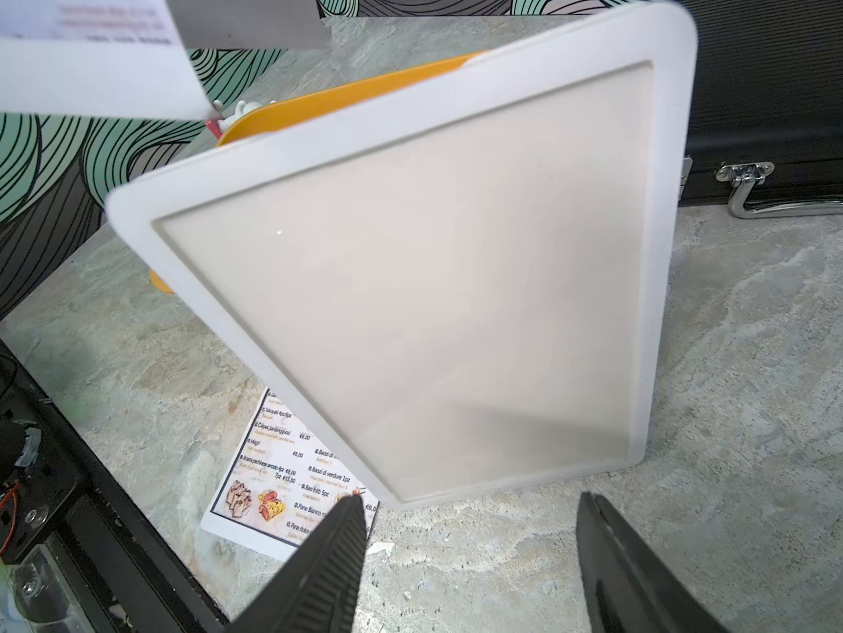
To bring the DIM SUM INN menu at pixel column 275, row 481 to the milky-white menu holder at pixel column 441, row 275, is the motion to the right or to the left in the image?
Answer: right
i'm wondering: would 2 centimetres forward take the fingertips past the milky-white menu holder at pixel column 441, row 275?
Answer: no
To be placed on the DIM SUM INN menu at pixel column 275, row 481, does the milky-white menu holder at pixel column 441, row 275 have to go down or up in the frame?
Answer: down
Which way, closer to the camera or farther from it, must the milky-white menu holder at pixel column 441, row 275 be carried to arrive at the DIM SUM INN menu at pixel column 275, row 481?
Answer: farther
